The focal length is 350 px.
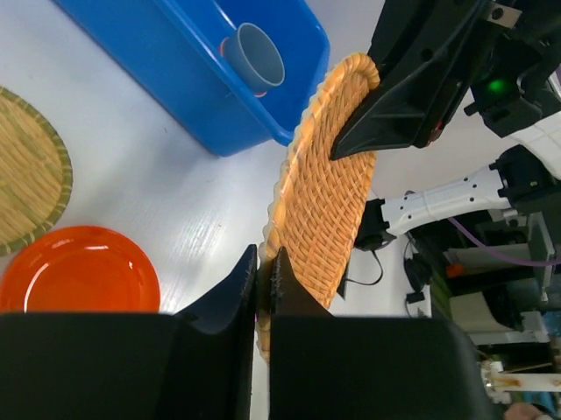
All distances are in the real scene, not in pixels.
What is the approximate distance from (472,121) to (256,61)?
21.97 inches

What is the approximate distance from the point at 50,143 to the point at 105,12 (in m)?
0.178

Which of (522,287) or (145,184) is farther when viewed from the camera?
(522,287)

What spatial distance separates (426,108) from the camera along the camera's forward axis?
227mm

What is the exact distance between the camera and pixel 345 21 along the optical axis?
0.685 metres

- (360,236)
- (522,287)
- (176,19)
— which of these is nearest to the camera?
(176,19)

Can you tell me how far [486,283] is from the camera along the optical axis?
3151 millimetres

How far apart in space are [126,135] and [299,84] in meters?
0.310

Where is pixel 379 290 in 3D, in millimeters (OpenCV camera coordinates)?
(247, 193, 853)

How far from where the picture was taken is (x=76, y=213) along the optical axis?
0.365m

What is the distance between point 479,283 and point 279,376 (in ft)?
12.202

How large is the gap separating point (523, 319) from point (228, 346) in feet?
12.561

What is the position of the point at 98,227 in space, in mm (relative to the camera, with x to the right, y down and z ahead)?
(-202, 15, 380)

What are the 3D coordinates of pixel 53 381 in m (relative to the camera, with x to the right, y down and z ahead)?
(-0.020, 0.015, 0.030)

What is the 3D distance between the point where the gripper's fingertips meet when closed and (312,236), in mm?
63

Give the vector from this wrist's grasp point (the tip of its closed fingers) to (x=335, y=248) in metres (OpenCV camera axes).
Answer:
(0.044, 0.008, 0.088)

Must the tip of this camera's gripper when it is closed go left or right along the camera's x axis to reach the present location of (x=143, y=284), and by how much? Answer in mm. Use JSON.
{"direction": "left", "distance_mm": 149}

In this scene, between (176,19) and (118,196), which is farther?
(118,196)

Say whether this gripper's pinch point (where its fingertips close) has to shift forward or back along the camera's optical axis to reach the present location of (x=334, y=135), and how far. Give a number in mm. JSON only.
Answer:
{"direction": "forward", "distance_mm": 49}

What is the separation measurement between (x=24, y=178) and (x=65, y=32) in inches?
8.21

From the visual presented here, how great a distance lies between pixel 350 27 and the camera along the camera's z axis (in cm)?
69.2

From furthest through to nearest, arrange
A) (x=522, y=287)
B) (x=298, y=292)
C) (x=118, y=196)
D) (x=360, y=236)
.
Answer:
(x=522, y=287) → (x=360, y=236) → (x=118, y=196) → (x=298, y=292)

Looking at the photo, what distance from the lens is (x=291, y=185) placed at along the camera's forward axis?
138 millimetres

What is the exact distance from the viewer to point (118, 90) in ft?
1.484

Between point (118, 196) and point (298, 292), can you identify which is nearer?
point (298, 292)

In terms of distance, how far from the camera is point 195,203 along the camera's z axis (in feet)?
1.629

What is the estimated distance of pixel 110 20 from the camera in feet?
1.348
